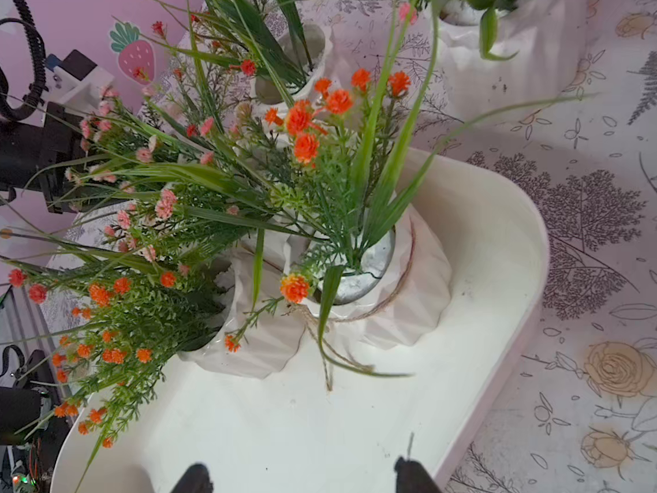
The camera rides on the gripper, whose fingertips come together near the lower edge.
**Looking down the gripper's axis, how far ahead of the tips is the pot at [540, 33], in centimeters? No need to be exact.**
20cm

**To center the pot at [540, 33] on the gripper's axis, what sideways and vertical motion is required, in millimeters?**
right: 138mm, up: 101mm

